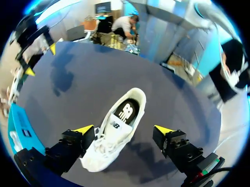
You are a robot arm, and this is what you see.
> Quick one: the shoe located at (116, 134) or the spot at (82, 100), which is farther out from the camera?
spot at (82, 100)
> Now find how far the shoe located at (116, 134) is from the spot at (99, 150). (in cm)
7.0
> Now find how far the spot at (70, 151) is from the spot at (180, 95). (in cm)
41.9
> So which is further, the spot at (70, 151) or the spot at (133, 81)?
spot at (133, 81)
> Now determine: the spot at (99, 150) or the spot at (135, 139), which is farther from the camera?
spot at (135, 139)
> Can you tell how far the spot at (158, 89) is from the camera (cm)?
32.8
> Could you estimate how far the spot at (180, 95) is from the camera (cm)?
32.5
